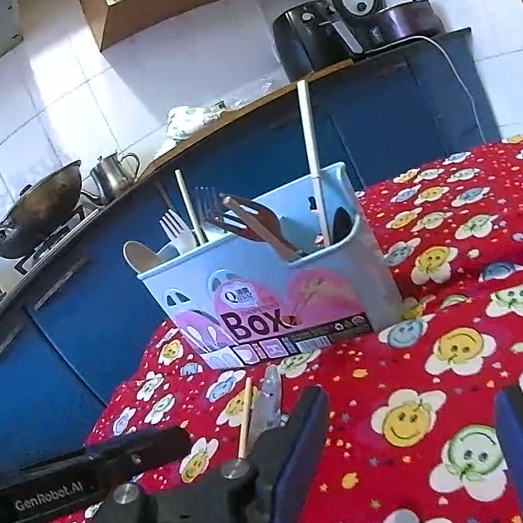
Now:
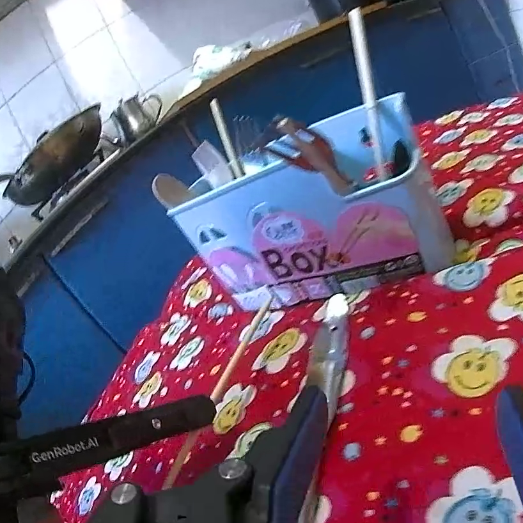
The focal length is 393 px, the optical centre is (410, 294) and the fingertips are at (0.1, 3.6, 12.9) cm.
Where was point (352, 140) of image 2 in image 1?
[301, 208]
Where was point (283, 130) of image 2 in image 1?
[228, 205]
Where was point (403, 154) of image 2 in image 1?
[345, 220]
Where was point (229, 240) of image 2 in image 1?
[193, 304]
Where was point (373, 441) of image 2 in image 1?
[318, 488]
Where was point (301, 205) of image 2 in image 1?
[254, 272]
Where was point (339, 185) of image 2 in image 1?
[286, 252]
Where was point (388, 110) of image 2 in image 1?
[331, 178]
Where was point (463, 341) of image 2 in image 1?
[400, 394]
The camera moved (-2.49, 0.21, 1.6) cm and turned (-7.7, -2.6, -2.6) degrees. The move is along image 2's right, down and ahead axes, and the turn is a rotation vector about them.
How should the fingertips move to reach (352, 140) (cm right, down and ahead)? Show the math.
Match in image 1: (301, 208)
Lens distortion: small
With the camera's turn undone = (301, 208) rotated by (7.7, 2.6, 2.6) degrees = (321, 147)
Disparity in x = 321 − 352 = -31 px
Pixels from centre = 321 − 410 = -89 px
Depth = (focal length × move right − pixels from centre × move ahead) / disparity = (393 × (-2.49) − (-89) × 1.6) / (-31) = (-978.57 − (-142.4)) / (-31) = -836.17 / (-31) = 27.0 cm
Right of the camera ≈ -4.2 cm
Down from the camera ≈ -11.2 cm
Offset = (right, down, depth) − fingertips = (-4.2, -11.2, 27.0) − (0.1, 3.6, 12.9) = (-4.3, -14.8, 14.1) cm
Is that point where the fingertips would close? no
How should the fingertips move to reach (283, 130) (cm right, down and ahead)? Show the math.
Match in image 1: (228, 205)
Lens distortion: too large to triangulate
Depth ≈ 16.9 cm
Right of the camera ≈ -6.0 cm
Down from the camera ≈ -7.8 cm
Offset = (right, down, depth) − fingertips = (-6.0, -7.8, 16.9) − (0.1, 3.6, 12.9) = (-6.1, -11.4, 4.0) cm
Is that point where the fingertips would close? no
